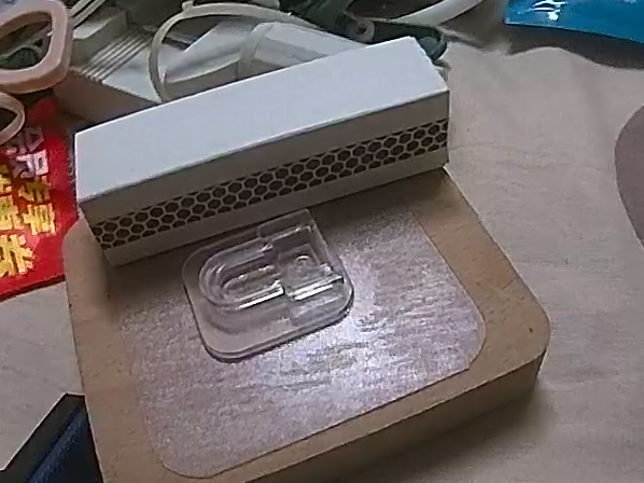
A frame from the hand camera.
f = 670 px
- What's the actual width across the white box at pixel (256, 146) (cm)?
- Roughly 2.4 centimetres.
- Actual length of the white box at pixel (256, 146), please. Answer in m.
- Roughly 0.062 metres.
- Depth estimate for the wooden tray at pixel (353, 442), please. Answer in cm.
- Roughly 8.8 centimetres.
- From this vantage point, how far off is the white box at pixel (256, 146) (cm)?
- Roughly 10.2 centimetres.
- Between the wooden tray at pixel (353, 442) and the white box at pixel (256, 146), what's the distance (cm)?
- Roughly 4.7 centimetres.
